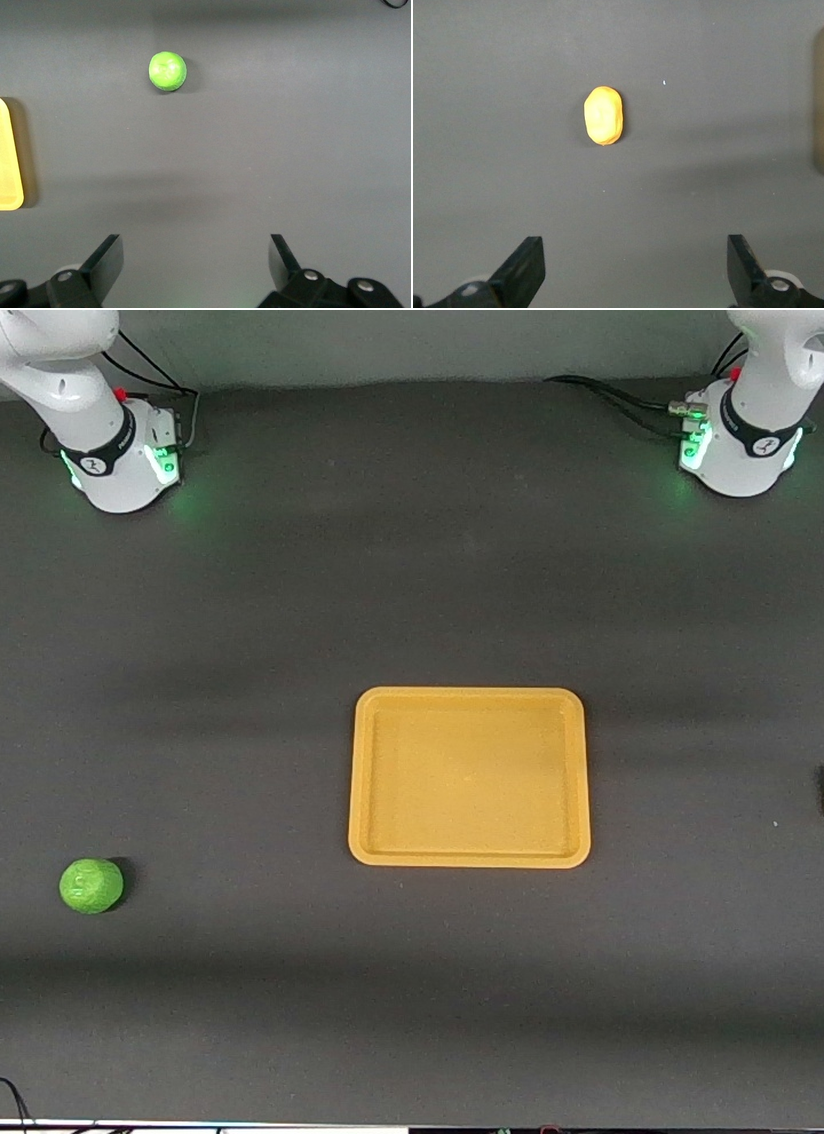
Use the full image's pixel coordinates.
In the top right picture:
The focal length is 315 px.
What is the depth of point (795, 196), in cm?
56.8
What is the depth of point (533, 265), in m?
0.14
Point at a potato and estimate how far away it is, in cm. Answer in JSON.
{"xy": [604, 115], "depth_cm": 47.6}
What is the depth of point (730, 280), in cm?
14.6
